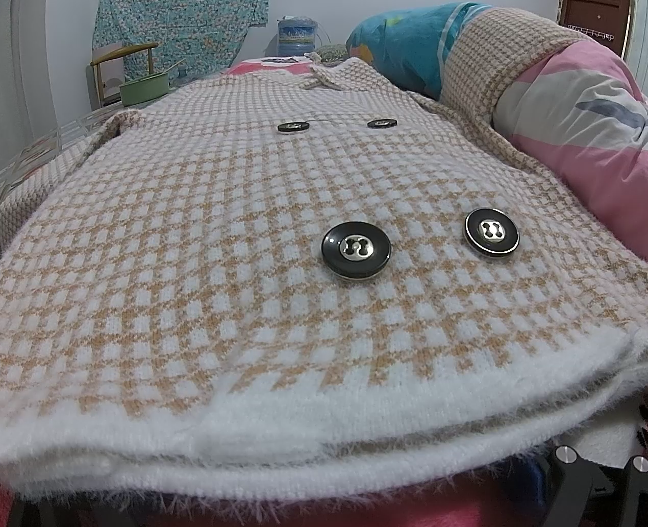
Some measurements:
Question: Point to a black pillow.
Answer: Can't see any black pillow

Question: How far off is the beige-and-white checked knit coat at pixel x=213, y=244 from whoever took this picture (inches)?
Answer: 4.6 in

